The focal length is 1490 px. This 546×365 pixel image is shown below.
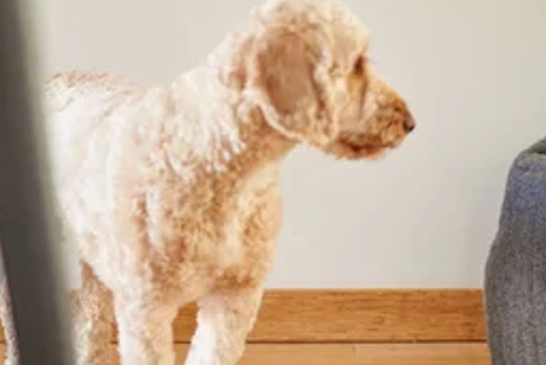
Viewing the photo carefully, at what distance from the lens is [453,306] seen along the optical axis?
133 inches

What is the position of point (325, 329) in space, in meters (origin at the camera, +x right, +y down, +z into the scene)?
(0.12, 0.33, 3.38)

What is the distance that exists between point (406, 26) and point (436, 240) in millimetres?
483

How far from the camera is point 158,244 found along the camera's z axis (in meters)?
2.34

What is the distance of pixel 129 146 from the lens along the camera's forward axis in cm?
239

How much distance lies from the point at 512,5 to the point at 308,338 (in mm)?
874

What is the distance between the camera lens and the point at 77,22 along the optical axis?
3314mm

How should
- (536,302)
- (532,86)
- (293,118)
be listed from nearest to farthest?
(293,118)
(536,302)
(532,86)

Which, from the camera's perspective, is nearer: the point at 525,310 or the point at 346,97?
the point at 346,97

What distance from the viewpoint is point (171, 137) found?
7.65 feet

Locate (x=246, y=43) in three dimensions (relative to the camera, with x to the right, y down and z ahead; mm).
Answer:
(-40, -208, 2232)

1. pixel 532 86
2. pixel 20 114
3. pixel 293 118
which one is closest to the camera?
pixel 20 114

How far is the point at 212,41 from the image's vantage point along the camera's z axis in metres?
3.32

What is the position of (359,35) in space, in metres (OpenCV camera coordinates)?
(0.13, -0.23, 2.32)

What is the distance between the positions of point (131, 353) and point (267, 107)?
0.47 m

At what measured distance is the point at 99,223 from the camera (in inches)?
99.0

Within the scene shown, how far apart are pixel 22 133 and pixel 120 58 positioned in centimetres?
238

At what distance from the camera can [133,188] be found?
2364mm

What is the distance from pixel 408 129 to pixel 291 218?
0.97 metres

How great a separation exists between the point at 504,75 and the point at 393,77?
0.25 metres

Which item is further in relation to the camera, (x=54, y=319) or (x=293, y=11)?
(x=293, y=11)

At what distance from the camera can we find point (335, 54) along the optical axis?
2281 mm
